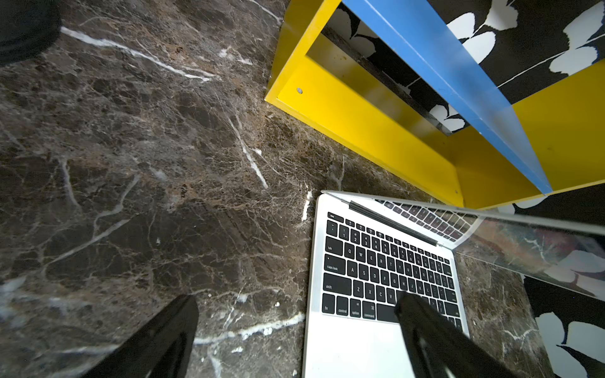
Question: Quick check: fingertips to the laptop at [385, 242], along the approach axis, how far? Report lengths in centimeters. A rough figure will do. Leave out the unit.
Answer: 17

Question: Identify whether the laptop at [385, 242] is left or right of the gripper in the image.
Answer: right

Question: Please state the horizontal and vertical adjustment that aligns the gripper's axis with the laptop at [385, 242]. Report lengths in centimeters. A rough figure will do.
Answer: right: 12, down: 11

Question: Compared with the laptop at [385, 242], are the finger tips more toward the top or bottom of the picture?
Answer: bottom

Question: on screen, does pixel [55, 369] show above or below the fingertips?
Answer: below

